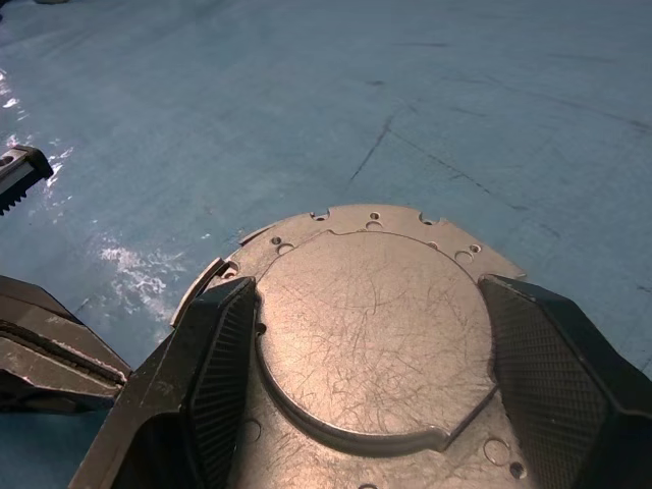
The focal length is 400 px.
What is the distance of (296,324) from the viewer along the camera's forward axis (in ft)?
0.32

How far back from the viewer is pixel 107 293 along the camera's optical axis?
7.07 inches

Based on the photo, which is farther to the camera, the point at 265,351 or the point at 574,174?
the point at 574,174

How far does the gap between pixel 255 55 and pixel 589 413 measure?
1.107ft

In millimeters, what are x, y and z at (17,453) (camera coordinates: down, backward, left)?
(72, -137, 107)

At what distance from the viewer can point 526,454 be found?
0.08 metres

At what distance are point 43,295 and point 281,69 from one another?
9.55 inches

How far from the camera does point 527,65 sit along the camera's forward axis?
251 mm

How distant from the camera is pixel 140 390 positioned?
62mm

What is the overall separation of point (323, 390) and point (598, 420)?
4.9 cm

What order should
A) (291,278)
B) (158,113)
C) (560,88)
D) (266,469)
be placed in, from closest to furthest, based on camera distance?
(266,469), (291,278), (560,88), (158,113)

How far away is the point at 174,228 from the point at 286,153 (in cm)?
7.5

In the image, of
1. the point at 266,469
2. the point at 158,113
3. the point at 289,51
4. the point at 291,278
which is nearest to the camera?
the point at 266,469

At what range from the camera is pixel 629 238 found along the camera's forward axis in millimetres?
156

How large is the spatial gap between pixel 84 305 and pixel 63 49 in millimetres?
385

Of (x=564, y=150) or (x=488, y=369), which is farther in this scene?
(x=564, y=150)

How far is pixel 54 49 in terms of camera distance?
1.406 ft

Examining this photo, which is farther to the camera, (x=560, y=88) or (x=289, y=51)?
(x=289, y=51)

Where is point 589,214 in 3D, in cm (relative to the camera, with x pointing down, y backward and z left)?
(-1.4, -16.7, -11.1)

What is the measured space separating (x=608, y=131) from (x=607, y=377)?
186 mm

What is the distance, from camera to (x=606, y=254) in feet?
0.50

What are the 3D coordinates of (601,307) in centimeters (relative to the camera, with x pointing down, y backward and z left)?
(2.1, -13.9, -9.7)

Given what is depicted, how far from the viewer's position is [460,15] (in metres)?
0.32
